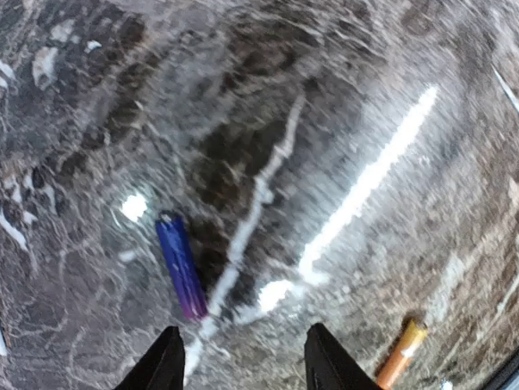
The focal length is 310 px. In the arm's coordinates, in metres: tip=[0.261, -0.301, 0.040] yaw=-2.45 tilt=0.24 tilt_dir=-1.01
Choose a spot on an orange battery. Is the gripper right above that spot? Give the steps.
Orange battery: at (415, 334)
Where the gripper would land: (242, 298)
Gap right in the picture ≈ 0.082 m
Gap up in the picture ≈ -0.028 m
Picture right, in the arm's axes = (cos(yaw), sin(yaw)) = (cos(-2.45), sin(-2.45)) = (-0.770, -0.638)
Picture up, in the arm's axes = (-sin(yaw), cos(yaw)) = (0.638, -0.770)
Move = gap right × picture right + gap up × picture up = 0.082 × (-0.770, -0.638) + (-0.028) × (0.638, -0.770) = (-0.081, -0.031) m
New position = tip + move = (0.261, -0.301) + (-0.081, -0.031) = (0.180, -0.332) m
Length of the move = √((-0.081)² + (-0.031)²) = 0.087 m
Lined up (within 0.02 m)? 0.087 ≥ 0.02, so no
